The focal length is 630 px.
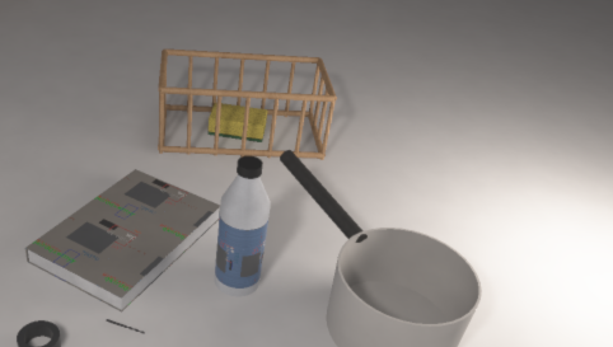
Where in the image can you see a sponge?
(235,120)

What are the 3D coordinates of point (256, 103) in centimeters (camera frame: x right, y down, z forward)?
(-10.1, -13.9, 126.7)

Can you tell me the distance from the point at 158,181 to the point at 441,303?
450mm

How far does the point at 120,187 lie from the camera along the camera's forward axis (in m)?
0.930

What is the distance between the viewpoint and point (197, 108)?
1196 millimetres

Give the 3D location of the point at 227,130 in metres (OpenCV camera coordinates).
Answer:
(-0.143, -0.078, 1.134)

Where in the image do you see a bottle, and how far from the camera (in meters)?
(242, 230), 0.753 meters

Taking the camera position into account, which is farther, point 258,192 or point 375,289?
point 375,289

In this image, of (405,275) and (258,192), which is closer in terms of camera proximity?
(258,192)

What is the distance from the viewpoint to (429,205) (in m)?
1.056

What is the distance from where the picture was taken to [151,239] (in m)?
0.844

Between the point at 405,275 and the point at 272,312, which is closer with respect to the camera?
the point at 272,312

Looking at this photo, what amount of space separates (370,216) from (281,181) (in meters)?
0.159

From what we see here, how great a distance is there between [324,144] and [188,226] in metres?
0.327

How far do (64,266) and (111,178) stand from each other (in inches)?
9.46

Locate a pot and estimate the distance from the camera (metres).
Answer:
[396, 289], 0.869 metres

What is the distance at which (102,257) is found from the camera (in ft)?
2.622

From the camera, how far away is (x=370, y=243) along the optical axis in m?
0.832

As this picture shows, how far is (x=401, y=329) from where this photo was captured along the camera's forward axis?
0.697m

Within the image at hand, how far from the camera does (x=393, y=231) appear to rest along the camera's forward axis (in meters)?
0.831
